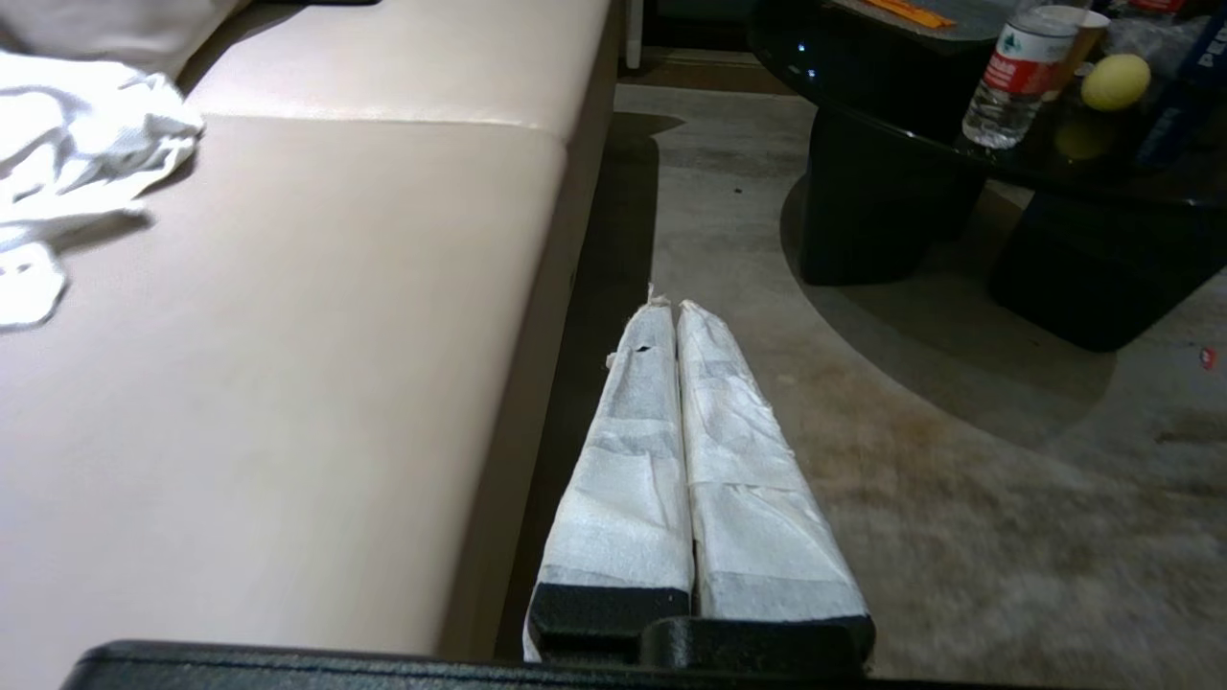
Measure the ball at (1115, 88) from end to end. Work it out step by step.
True size ≈ 6.7 cm
Endpoints: (1115, 54), (1115, 110)
Apparent size = 110 - 54 = 56 px
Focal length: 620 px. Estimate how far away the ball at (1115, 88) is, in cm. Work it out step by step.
Distance from the camera = focal length * true size / apparent size = 620 * 6.7 / 56 = 74.2 cm
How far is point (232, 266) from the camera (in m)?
0.500
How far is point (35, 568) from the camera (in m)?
0.310
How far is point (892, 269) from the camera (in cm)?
120.2
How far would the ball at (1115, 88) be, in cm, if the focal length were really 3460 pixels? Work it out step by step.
Distance from the camera = focal length * true size / apparent size = 3460 * 6.7 / 56 = 414.0 cm
